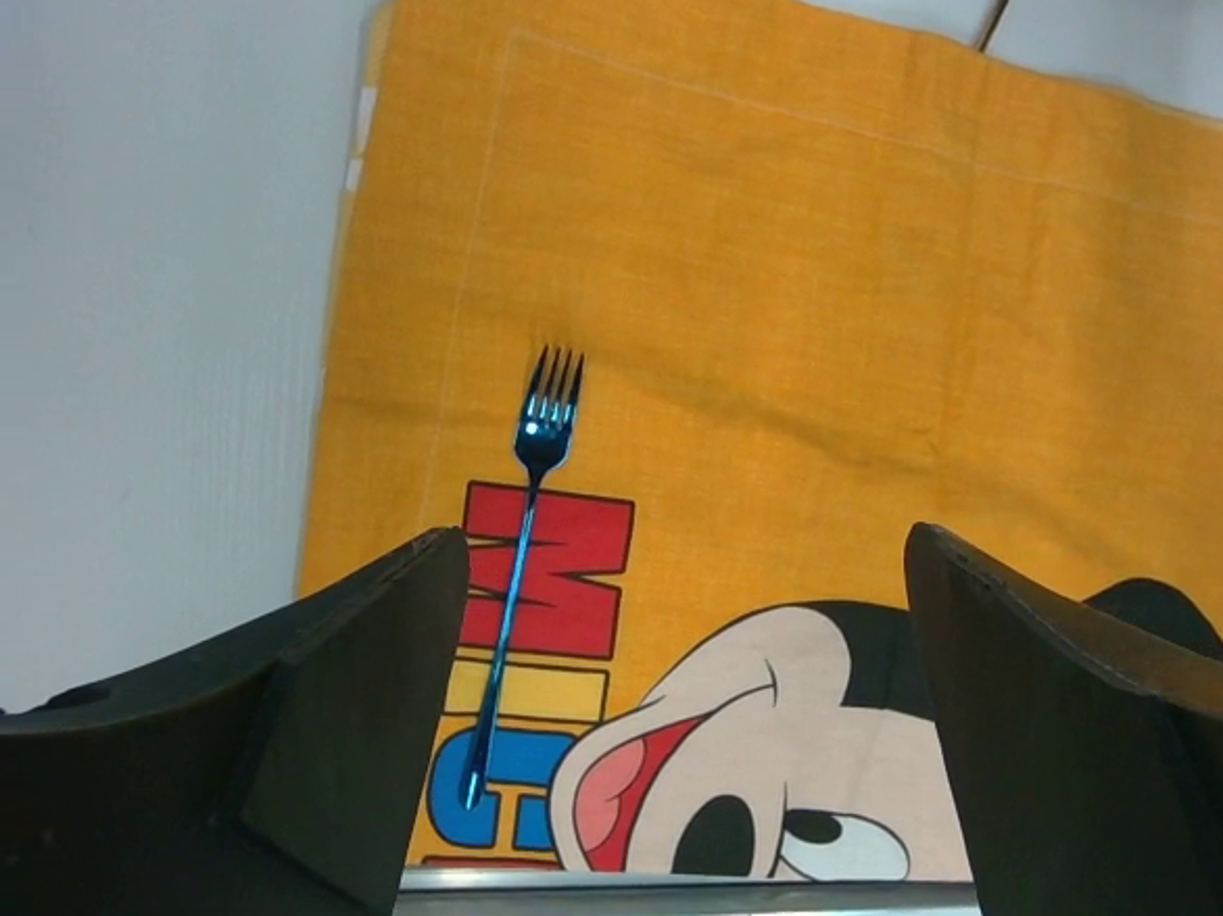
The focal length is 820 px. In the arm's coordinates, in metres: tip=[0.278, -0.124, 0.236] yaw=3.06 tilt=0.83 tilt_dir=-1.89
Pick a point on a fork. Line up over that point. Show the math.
Fork: at (545, 430)
Going straight down, the gripper lands at: (568, 451)
Error right in the image ≈ -0.010 m
Error up in the image ≈ 0.009 m
Image right, in the arm's axes = (cos(yaw), sin(yaw)) = (cos(3.06), sin(3.06)) = (-0.997, 0.082)
Image up, in the arm's axes = (-sin(yaw), cos(yaw)) = (-0.082, -0.997)
Move = error right * image right + error up * image up = -0.010 * (-0.997, 0.082) + 0.009 * (-0.082, -0.997) = (0.009, -0.010) m
Target = tip + move = (0.278, -0.124) + (0.009, -0.010) = (0.287, -0.134) m
Length of the move = sqrt(0.009^2 + (-0.010)^2) = 0.013 m
Lined up to begin with (within 0.02 m)? 0.013 < 0.02, so yes
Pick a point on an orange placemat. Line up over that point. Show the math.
Orange placemat: at (883, 278)
Going straight down, the gripper lands at: (568, 451)
Error right in the image ≈ 0.148 m
Error up in the image ≈ 0.078 m
Image right, in the arm's axes = (cos(yaw), sin(yaw)) = (cos(3.06), sin(3.06)) = (-0.997, 0.082)
Image up, in the arm's axes = (-sin(yaw), cos(yaw)) = (-0.082, -0.997)
Move = error right * image right + error up * image up = 0.148 * (-0.997, 0.082) + 0.078 * (-0.082, -0.997) = (-0.154, -0.066) m
Target = tip + move = (0.278, -0.124) + (-0.154, -0.066) = (0.124, -0.190) m
Length of the move = sqrt((-0.154)^2 + (-0.066)^2) = 0.168 m
Lined up to begin with (within 0.02 m)? 0.168 >= 0.02, so no
